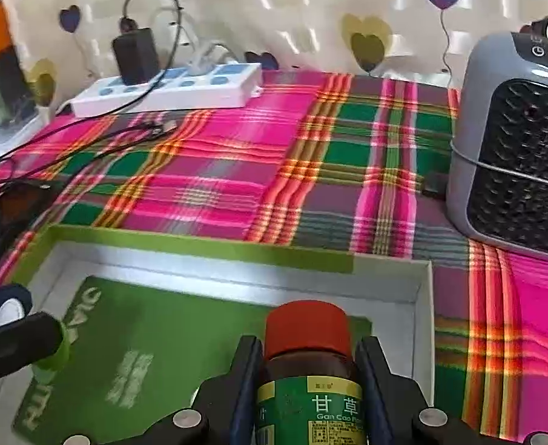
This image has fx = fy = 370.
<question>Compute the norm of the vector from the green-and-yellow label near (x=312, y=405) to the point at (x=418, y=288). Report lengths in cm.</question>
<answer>11.2</answer>
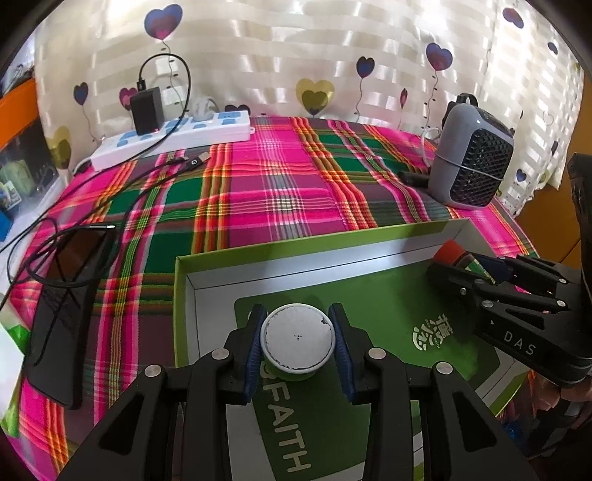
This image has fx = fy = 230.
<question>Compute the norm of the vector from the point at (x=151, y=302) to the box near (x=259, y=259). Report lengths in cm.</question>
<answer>8.0</answer>
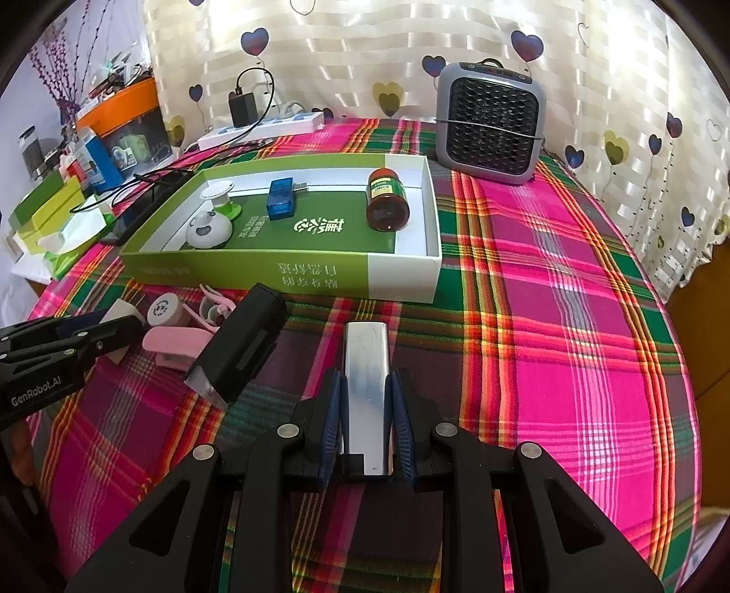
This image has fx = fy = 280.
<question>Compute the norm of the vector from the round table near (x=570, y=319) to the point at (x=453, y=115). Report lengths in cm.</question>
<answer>22.1</answer>
